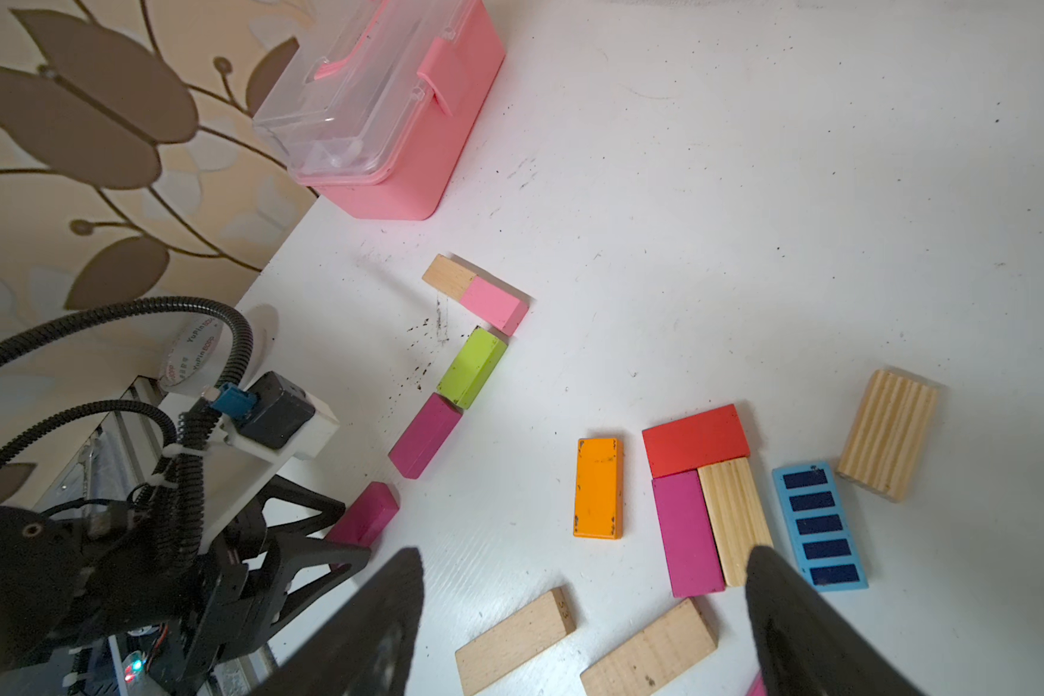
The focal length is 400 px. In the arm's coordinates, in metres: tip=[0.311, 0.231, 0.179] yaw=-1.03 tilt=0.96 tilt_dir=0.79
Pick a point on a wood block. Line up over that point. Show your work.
Wood block: pixel (666, 649)
Where the gripper would land: (670, 565)
Offset right in the image ≈ -0.006 m
Offset up in the image ≈ -0.037 m
Image right, in the arm's axes = (cos(yaw), sin(yaw)) = (cos(-1.03), sin(-1.03)) = (0.515, -0.857)
Image up, in the arm's axes = (-sin(yaw), cos(yaw)) = (0.857, 0.515)
Move = offset right * image right + offset up * image up = -0.006 * (0.515, -0.857) + (-0.037) * (0.857, 0.515) = (-0.035, -0.014) m
Goal = tip + move = (0.311, 0.231) + (-0.035, -0.014) = (0.276, 0.217) m
Distance to move = sqrt((-0.035)^2 + (-0.014)^2) = 0.038 m
Already lined up (within 0.02 m)? 0.038 >= 0.02, so no
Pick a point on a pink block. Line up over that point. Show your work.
Pink block: pixel (682, 512)
Where the gripper would land: (670, 565)
Offset right in the image ≈ 0.010 m
Offset up in the image ≈ 0.026 m
Image right, in the arm's axes = (cos(yaw), sin(yaw)) = (cos(-1.03), sin(-1.03)) = (0.515, -0.857)
Image up, in the arm's axes = (-sin(yaw), cos(yaw)) = (0.857, 0.515)
Move = offset right * image right + offset up * image up = 0.010 * (0.515, -0.857) + 0.026 * (0.857, 0.515) = (0.027, 0.005) m
Goal = tip + move = (0.311, 0.231) + (0.027, 0.005) = (0.338, 0.236) m
Distance to move = sqrt(0.027^2 + 0.005^2) = 0.027 m
Already lined up (within 0.02 m)? 0.027 >= 0.02, so no
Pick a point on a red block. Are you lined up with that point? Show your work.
Red block: pixel (698, 440)
Where the gripper would land: (670, 565)
Offset right in the image ≈ 0.023 m
Offset up in the image ≈ 0.066 m
Image right, in the arm's axes = (cos(yaw), sin(yaw)) = (cos(-1.03), sin(-1.03)) = (0.515, -0.857)
Image up, in the arm's axes = (-sin(yaw), cos(yaw)) = (0.857, 0.515)
Move = offset right * image right + offset up * image up = 0.023 * (0.515, -0.857) + 0.066 * (0.857, 0.515) = (0.068, 0.014) m
Goal = tip + move = (0.311, 0.231) + (0.068, 0.014) = (0.379, 0.245) m
Distance to move = sqrt(0.068^2 + 0.014^2) = 0.069 m
Lined up (within 0.02 m)? 0.069 >= 0.02, so no
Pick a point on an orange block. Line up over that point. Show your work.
Orange block: pixel (598, 453)
Where the gripper would land: (670, 565)
Offset right in the image ≈ -0.041 m
Offset up in the image ≈ 0.062 m
Image right, in the arm's axes = (cos(yaw), sin(yaw)) = (cos(-1.03), sin(-1.03)) = (0.515, -0.857)
Image up, in the arm's axes = (-sin(yaw), cos(yaw)) = (0.857, 0.515)
Move = offset right * image right + offset up * image up = -0.041 * (0.515, -0.857) + 0.062 * (0.857, 0.515) = (0.032, 0.067) m
Goal = tip + move = (0.311, 0.231) + (0.032, 0.067) = (0.343, 0.298) m
Distance to move = sqrt(0.032^2 + 0.067^2) = 0.074 m
Already lined up (within 0.02 m)? 0.074 >= 0.02, so no
